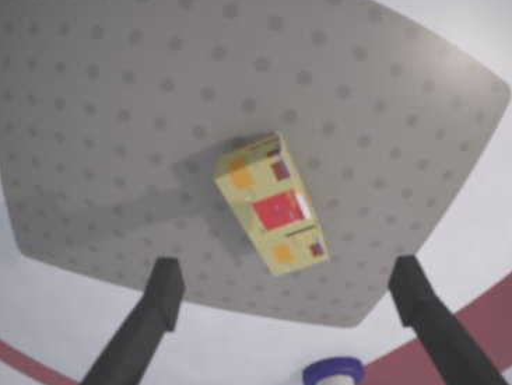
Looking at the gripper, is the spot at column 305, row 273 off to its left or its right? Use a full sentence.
From the hand's current position, the spot at column 305, row 273 is to the right.
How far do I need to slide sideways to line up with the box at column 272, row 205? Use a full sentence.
Compared with the fingertips, the box sits off to the side by 6 mm to the left.
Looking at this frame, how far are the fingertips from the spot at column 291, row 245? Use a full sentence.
The gap between the jaw tips and the spot at column 291, row 245 is about 80 mm.
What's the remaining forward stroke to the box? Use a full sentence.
Ignoring sideways offset, the box is ahead of the fingertips along the gripper's pointing direction by 67 mm.
